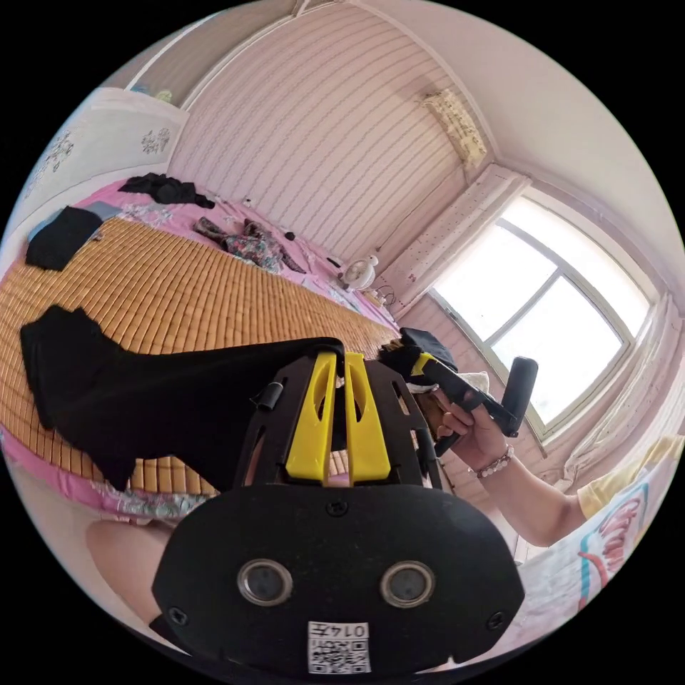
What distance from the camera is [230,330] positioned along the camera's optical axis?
61.3cm

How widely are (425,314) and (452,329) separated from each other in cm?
43.1

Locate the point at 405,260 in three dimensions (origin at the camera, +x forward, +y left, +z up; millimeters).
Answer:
(2813, -907, 1341)

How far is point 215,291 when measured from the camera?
26.43 inches

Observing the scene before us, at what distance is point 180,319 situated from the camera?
0.49 m

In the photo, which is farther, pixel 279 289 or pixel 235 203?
pixel 235 203

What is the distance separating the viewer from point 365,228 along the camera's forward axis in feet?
8.09

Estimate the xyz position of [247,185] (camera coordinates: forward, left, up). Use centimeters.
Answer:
(158.3, 107.3, 177.2)

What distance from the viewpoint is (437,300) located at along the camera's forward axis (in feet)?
8.22

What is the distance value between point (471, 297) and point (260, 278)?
8.330ft

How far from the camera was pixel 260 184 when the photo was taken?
1.64 meters

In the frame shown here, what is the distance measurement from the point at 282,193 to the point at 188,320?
2.12 meters

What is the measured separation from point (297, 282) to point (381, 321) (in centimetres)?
88.0

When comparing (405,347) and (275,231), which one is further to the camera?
(275,231)

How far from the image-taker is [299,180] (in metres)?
1.74

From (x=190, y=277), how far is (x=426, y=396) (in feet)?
4.43

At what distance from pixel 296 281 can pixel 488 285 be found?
241.3cm

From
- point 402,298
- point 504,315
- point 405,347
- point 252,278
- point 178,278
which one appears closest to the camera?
point 178,278

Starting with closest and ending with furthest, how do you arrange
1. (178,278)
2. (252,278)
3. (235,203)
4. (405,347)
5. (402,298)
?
(178,278) → (252,278) → (405,347) → (235,203) → (402,298)

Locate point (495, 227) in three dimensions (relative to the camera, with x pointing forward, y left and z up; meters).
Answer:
(2.091, -2.157, 1.752)

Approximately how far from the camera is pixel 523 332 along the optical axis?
1820 mm

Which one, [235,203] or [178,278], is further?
[235,203]

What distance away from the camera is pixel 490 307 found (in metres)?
2.12
